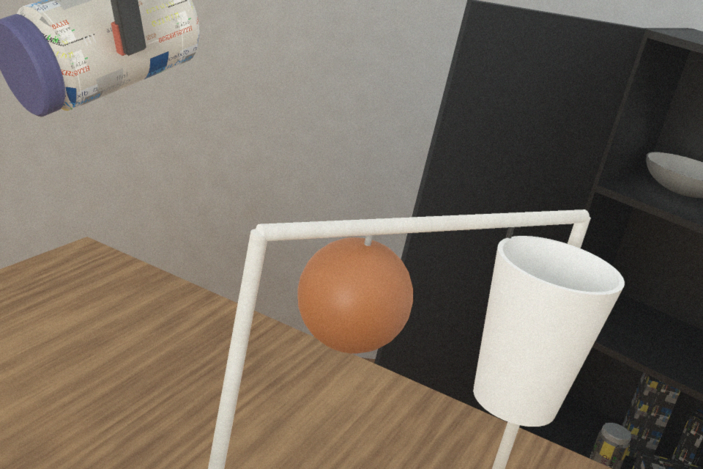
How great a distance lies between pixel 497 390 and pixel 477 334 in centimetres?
127.6

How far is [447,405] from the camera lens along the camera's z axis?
3.068 ft

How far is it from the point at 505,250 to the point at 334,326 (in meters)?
0.133

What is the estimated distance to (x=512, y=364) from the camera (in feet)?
1.685

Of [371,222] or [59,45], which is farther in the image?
[59,45]

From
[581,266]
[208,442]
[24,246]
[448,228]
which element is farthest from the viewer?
[24,246]

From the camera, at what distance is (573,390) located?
221.2 cm

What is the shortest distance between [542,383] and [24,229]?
226.8 centimetres

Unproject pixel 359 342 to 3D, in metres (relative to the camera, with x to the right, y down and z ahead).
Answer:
(0.005, 0.059, 0.469)

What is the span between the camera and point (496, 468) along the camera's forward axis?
25.48 inches

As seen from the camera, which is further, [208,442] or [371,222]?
[208,442]

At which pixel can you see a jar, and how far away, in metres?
(83, 50), 0.537 metres

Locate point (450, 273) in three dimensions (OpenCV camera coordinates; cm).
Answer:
(19.4, 7.7, 167.7)

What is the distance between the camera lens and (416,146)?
2.558 m

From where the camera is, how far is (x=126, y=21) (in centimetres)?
53.5

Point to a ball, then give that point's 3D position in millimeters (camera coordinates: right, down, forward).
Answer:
[355, 295], at (2, 33, 458)

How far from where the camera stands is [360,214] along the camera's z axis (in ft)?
8.614

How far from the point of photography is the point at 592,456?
191.9 centimetres

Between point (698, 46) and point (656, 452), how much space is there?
997mm
